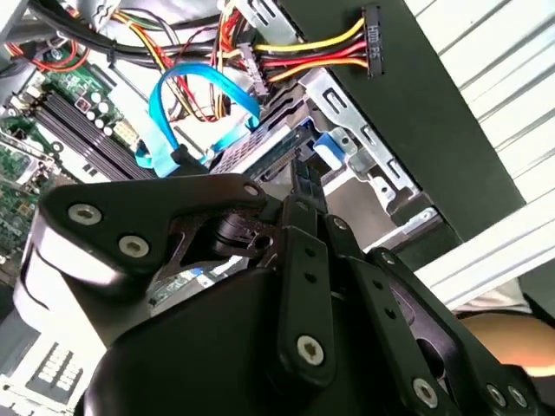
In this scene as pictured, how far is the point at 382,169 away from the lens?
165 millimetres

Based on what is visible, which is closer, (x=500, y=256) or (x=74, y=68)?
(x=74, y=68)

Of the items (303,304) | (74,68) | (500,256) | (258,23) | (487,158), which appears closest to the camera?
(303,304)

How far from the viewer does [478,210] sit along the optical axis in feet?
0.559

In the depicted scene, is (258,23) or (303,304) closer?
(303,304)

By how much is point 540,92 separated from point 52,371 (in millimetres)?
553

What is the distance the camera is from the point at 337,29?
130 mm

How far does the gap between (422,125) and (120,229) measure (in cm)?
13.0

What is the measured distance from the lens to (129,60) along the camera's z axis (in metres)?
0.248

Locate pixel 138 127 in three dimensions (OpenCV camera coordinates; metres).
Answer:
(-0.048, -0.027, 0.118)

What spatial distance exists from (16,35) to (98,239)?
22.9 centimetres

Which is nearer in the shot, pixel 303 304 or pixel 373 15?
pixel 303 304

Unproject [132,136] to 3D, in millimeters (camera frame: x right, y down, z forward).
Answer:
(-128, -62, 304)

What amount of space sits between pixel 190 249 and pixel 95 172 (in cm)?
27.4

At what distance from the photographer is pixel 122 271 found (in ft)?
0.217

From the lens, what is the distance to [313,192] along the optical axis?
142mm

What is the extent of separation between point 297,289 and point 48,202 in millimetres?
56

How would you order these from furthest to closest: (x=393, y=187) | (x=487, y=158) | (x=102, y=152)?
(x=102, y=152) → (x=393, y=187) → (x=487, y=158)

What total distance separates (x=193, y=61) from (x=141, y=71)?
0.085 m

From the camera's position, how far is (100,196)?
79 mm

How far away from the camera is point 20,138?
305mm

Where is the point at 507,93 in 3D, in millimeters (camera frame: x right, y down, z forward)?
(213, -104, 312)

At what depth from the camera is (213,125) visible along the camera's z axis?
12.48 inches
